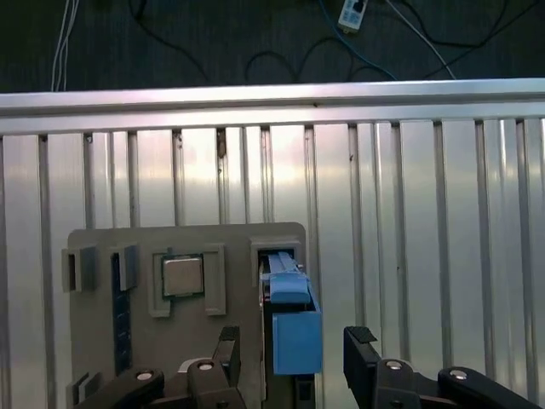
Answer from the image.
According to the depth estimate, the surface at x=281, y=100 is 31 cm from the camera.
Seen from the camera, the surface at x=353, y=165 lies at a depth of 31 cm.
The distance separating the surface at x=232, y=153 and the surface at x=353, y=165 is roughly 11 cm.
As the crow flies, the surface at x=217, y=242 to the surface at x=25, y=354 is 20 cm.
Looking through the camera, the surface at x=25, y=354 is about 30 cm away.
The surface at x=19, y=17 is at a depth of 114 cm.
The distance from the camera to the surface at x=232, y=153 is 30 cm.
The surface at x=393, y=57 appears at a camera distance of 117 cm.
